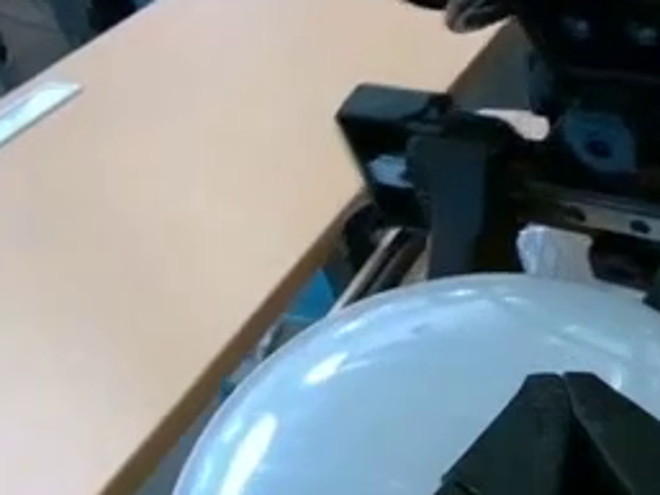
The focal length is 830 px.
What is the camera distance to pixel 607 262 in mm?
231

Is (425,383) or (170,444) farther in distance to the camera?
(170,444)

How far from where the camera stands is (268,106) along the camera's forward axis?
1.048 meters

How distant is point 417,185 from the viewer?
0.778ft

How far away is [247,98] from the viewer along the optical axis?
42.48 inches

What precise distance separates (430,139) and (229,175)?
718 mm

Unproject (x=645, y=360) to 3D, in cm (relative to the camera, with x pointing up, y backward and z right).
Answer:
(-1.8, -12.9, 5.1)

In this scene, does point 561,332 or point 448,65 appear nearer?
point 561,332

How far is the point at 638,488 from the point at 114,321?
74.1cm

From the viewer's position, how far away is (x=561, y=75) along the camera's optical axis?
8.50 inches

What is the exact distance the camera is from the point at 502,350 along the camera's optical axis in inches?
5.37

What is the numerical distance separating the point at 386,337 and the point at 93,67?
126.6cm

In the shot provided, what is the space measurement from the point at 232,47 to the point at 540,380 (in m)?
1.191

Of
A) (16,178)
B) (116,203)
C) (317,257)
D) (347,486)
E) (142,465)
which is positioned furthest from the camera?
(16,178)

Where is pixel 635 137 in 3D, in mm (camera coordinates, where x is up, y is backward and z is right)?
(29, -209, 80)

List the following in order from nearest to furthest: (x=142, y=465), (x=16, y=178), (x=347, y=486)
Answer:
1. (x=347, y=486)
2. (x=142, y=465)
3. (x=16, y=178)

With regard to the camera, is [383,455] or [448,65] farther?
[448,65]

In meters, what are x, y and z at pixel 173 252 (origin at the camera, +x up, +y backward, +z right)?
(-0.005, -0.844, -0.145)

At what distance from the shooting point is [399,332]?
5.69 inches

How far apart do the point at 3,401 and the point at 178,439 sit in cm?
16.3

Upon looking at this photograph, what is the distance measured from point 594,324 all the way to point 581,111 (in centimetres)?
9.7

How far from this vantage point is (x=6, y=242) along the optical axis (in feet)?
3.140

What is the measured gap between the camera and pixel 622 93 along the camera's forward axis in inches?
8.13
